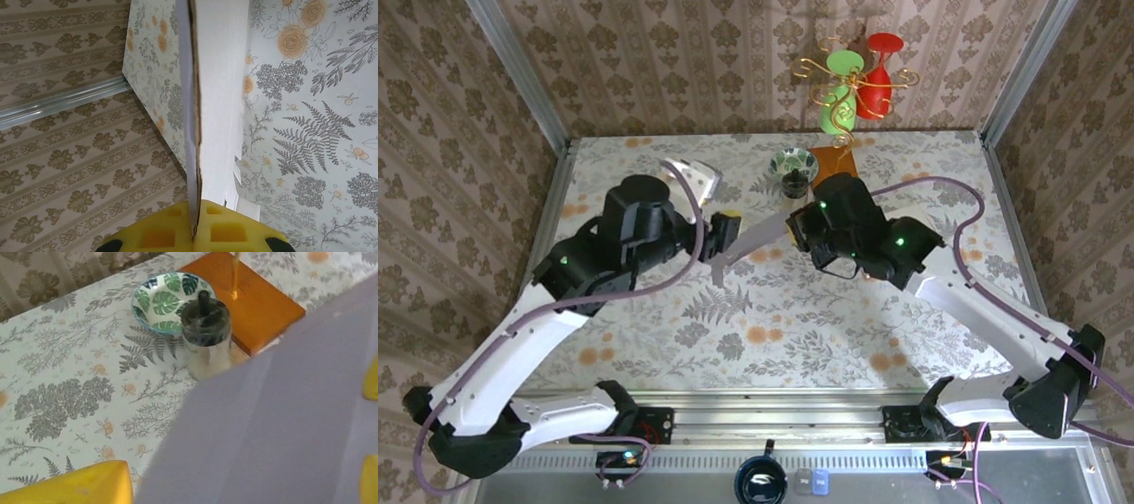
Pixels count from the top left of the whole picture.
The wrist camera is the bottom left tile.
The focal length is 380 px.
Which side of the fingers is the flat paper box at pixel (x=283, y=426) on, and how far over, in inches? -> 1.1 in to the right
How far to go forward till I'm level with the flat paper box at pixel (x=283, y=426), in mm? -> roughly 125 mm
